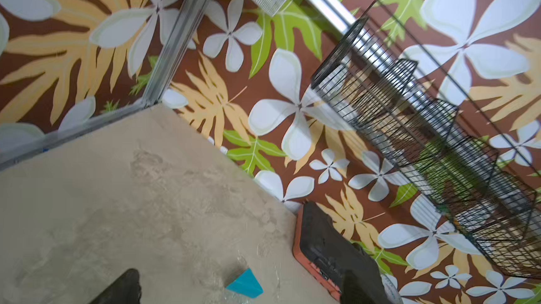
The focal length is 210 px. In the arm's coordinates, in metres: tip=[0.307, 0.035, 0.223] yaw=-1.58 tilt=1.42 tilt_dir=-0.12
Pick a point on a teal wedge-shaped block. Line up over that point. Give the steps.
Teal wedge-shaped block: at (247, 286)
Going straight down, the gripper lands: below the picture
Error right in the picture ≈ 0.160 m
Error up in the picture ≈ 0.107 m
Picture right, in the arm's axes = (cos(yaw), sin(yaw)) = (cos(-1.58), sin(-1.58)) = (-0.009, -1.000)
Picture up, in the arm's axes = (-sin(yaw), cos(yaw)) = (1.000, -0.009)
Move = error right × picture right + error up × picture up = 0.160 × (-0.009, -1.000) + 0.107 × (1.000, -0.009) = (0.106, -0.161) m
Target = tip + move = (0.307, 0.035) + (0.106, -0.161) = (0.413, -0.126) m
Length of the move = √(0.106² + (-0.161)²) = 0.193 m
Lined up before moving (within 0.02 m)? 0.193 ≥ 0.02, so no
